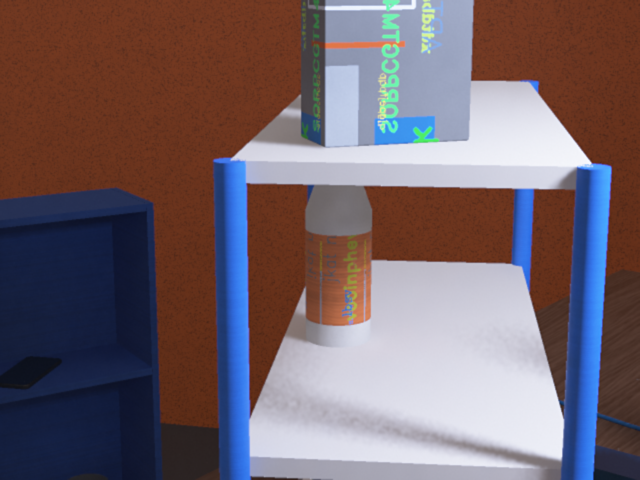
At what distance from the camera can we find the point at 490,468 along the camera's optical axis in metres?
0.589

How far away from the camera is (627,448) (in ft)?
3.347

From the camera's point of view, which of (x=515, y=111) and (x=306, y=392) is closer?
(x=306, y=392)

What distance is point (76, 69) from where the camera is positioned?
3.351 meters

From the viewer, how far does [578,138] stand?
10.083 feet

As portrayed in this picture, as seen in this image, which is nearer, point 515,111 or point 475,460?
point 475,460

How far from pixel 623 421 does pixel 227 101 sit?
2332 millimetres

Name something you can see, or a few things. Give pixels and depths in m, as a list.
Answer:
- bottle [338,266]: 0.759 m

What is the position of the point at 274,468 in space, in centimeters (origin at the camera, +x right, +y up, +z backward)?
(-2.3, -11.8, -60.1)

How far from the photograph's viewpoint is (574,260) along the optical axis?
55.7 centimetres

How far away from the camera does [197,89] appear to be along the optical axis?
10.768ft

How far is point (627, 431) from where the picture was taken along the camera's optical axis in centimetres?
105.7

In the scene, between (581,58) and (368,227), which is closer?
(368,227)

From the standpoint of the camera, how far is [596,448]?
964mm

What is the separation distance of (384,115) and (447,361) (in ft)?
0.661

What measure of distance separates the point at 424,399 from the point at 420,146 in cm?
15.8

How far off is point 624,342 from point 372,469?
0.777 meters

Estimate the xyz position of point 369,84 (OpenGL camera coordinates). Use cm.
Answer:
(2.6, 8.1, -60.5)
